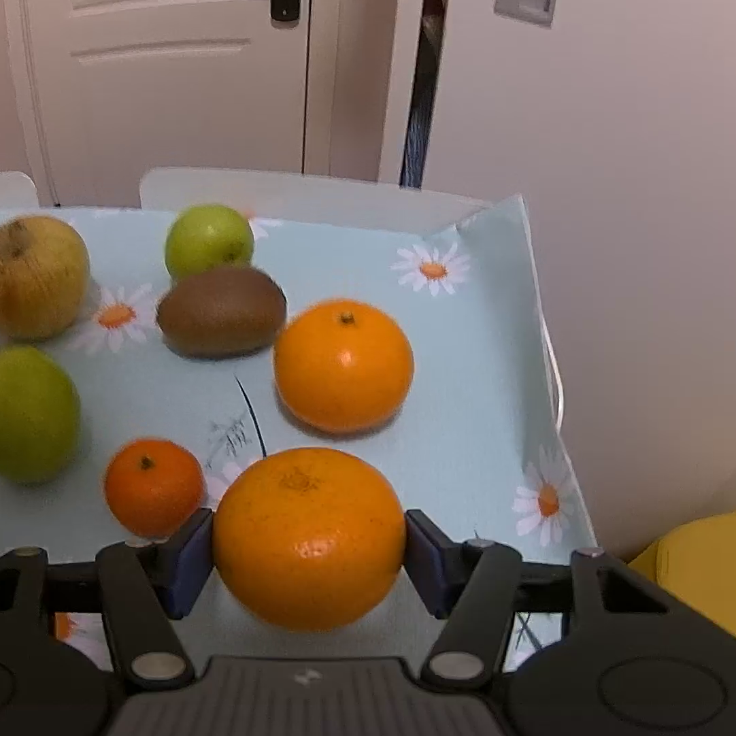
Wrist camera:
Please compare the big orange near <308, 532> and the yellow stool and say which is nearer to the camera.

The big orange is the nearer one.

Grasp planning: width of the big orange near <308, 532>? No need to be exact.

Something like 5 cm.

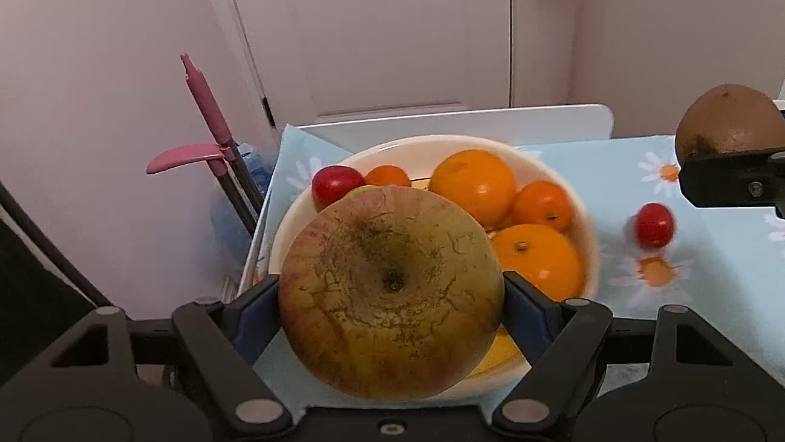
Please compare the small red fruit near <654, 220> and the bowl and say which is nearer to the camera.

The small red fruit is the nearer one.

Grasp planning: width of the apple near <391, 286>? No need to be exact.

Something like 7 cm.

